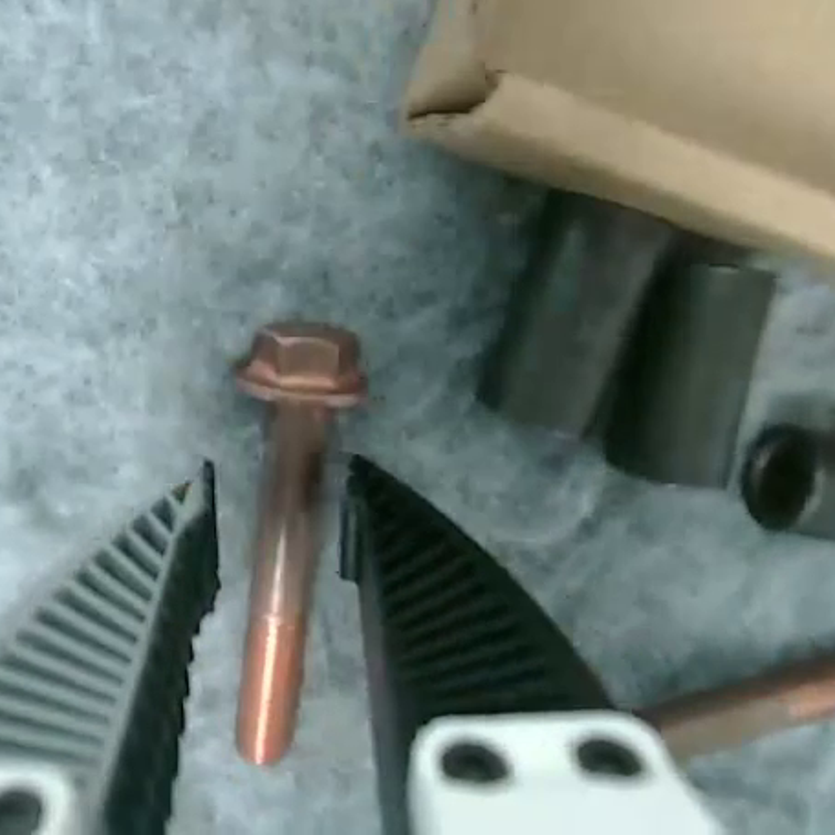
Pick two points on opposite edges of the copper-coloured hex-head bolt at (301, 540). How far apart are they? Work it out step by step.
Actual size ≈ 6.3 cm
Opposite edges: (301, 323), (301, 685)
Apparent size = 685 − 323 = 362 px
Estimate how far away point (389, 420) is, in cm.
14.1
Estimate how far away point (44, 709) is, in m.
0.085
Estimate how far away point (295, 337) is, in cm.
12.9
